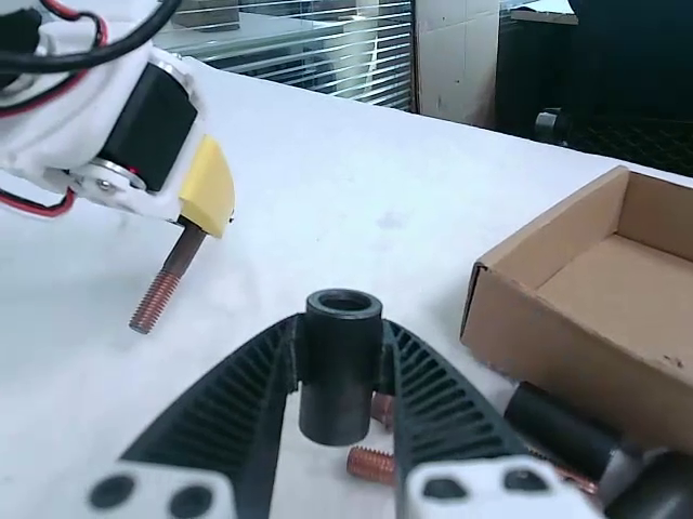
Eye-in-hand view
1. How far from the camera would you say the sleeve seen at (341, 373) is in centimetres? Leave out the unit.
12.2
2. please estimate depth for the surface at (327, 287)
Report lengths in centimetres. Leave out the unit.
26.6
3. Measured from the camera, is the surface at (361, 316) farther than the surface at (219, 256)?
No.
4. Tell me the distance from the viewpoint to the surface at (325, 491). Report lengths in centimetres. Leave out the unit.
17.0
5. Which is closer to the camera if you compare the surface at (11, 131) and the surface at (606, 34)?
surface at (11, 131)
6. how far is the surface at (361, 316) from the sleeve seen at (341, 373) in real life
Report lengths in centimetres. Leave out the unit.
1.6
